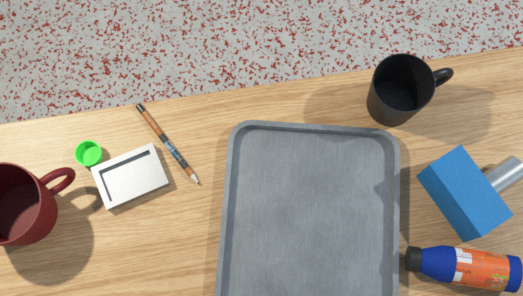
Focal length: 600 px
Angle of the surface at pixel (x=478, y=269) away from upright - 81 deg
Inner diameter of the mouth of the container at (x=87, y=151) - 2.9 centimetres
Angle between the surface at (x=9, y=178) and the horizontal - 83 deg
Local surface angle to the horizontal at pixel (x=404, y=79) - 85 deg
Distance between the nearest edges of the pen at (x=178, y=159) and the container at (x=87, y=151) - 6.6 centimetres
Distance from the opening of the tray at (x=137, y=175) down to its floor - 0.8 centimetres
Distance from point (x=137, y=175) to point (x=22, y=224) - 15.1 centimetres
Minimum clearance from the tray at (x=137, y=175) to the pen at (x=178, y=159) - 1.1 centimetres
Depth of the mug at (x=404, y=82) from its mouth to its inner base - 7.5 centimetres
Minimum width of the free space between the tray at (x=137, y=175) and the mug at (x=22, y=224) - 2.3 centimetres
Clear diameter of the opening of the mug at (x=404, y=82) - 7.2 centimetres
